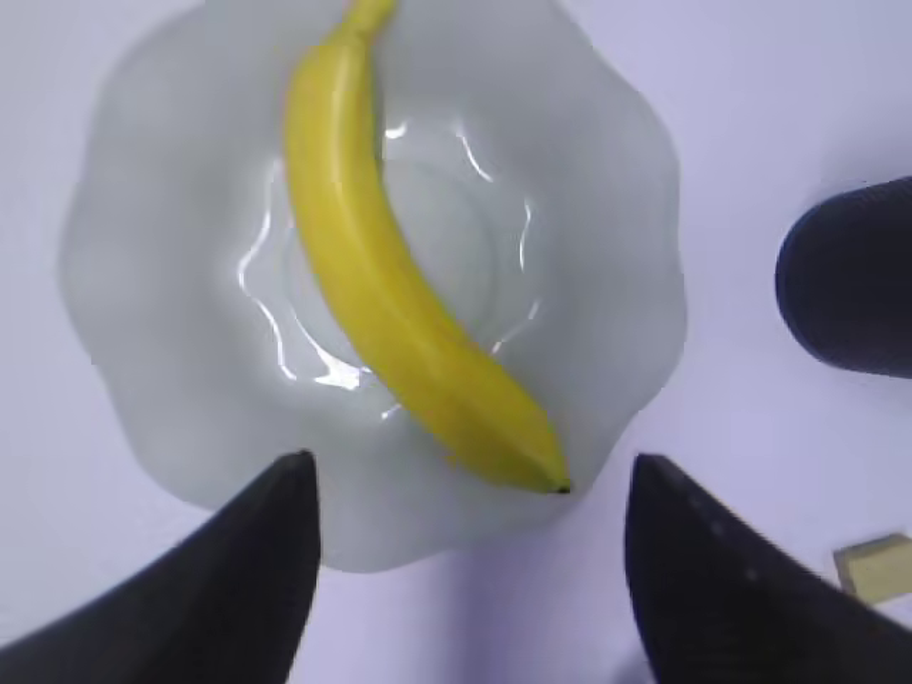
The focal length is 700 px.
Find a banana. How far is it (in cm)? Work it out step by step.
Location: (492, 428)
Edges: (319, 44), (480, 477)
Span in the image = √((480 − 319)² + (477 − 44)²) = 462 px
Physical span ≈ 16.0 cm
Depth = focal length × physical span ÷ span in the image = 700 × 16.0 ÷ 462 = 24.2 cm
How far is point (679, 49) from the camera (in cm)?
29.0
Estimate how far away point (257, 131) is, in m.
0.26
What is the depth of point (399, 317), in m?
0.25
